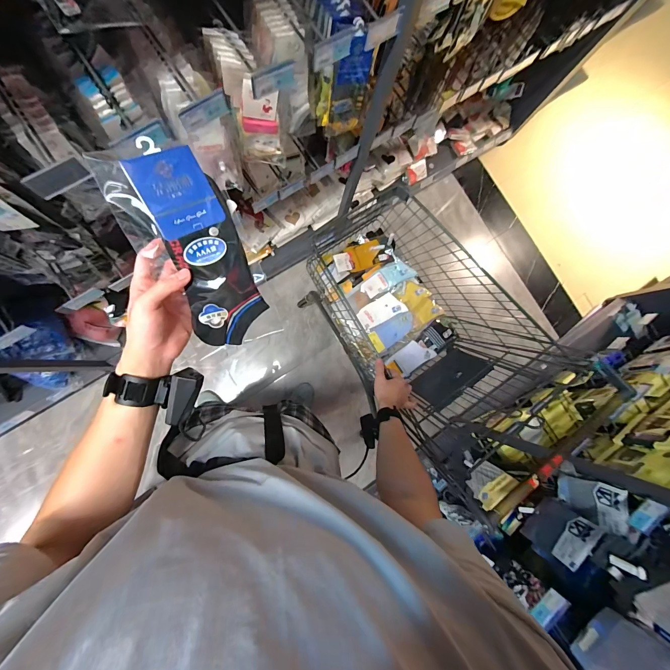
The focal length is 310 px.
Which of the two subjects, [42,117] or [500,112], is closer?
[42,117]

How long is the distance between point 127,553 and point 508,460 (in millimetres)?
1344

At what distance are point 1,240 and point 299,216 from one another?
38.28 inches

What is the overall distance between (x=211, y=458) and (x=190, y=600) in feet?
0.94

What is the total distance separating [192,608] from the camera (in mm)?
195

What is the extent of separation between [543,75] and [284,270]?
4.776 feet

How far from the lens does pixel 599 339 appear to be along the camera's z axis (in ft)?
5.16

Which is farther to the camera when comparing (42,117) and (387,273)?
(387,273)

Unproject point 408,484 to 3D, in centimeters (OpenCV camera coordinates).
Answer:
(11.6, 23.5, 48.0)

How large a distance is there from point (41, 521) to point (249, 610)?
26.9cm

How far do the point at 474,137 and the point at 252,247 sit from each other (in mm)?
1241

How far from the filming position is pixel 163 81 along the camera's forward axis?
546 millimetres

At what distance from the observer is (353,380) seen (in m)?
1.48

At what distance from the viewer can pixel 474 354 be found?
1.01m

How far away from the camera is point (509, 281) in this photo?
64.40 inches

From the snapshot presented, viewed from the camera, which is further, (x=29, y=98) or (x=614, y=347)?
(x=614, y=347)

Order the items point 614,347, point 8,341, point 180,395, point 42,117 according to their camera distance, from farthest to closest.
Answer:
point 614,347
point 8,341
point 42,117
point 180,395

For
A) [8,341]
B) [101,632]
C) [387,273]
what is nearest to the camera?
[101,632]

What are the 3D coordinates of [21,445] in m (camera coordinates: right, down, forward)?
(-1.296, 0.455, 1.267)

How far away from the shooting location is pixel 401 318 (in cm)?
105.5

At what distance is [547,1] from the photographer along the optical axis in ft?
3.00

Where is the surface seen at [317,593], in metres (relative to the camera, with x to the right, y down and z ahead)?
(-0.013, 0.189, 0.223)

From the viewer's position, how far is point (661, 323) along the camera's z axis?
4.809 feet
